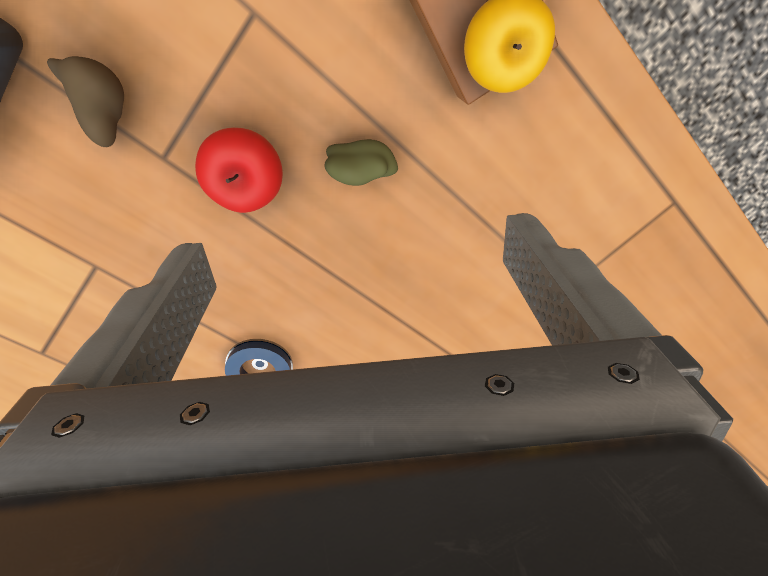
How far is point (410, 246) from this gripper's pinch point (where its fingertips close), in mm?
247

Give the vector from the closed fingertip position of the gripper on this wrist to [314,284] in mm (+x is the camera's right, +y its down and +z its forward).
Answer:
(-58, 10, 257)

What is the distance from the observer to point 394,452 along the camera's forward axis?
0.206 ft

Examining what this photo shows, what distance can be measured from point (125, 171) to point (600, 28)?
383mm

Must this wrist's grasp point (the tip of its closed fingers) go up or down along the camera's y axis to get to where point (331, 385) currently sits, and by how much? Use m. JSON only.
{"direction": "down", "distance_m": 0.030}

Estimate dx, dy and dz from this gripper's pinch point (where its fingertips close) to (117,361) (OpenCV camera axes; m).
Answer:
(-0.054, 0.031, -0.059)

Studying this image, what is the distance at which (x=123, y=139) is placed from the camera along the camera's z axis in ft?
1.104

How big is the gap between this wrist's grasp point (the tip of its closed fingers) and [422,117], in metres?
0.222

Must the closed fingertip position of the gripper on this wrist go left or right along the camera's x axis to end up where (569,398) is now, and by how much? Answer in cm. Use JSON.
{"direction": "right", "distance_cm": 3.9}

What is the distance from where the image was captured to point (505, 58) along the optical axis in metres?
0.261

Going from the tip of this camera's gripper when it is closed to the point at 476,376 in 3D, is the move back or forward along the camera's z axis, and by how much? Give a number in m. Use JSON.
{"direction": "back", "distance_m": 0.090}

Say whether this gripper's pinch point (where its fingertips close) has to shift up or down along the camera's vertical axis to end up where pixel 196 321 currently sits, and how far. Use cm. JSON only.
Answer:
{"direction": "down", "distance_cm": 2.5}

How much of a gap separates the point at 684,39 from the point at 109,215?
4.561ft

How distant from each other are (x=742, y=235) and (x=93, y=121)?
57.1 cm

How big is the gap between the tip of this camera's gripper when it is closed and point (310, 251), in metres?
0.246

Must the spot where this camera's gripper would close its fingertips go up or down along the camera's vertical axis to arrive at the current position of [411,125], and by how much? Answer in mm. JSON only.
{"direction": "up", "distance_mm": 117}

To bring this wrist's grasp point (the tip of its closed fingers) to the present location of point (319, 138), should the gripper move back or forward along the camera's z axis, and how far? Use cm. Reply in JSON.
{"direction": "forward", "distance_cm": 18.4}

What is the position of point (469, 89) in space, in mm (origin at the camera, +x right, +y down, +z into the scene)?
(60, -139, 303)

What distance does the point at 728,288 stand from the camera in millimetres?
461

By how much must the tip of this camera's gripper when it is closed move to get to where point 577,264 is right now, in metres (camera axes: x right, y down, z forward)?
(0.066, 0.007, -0.039)
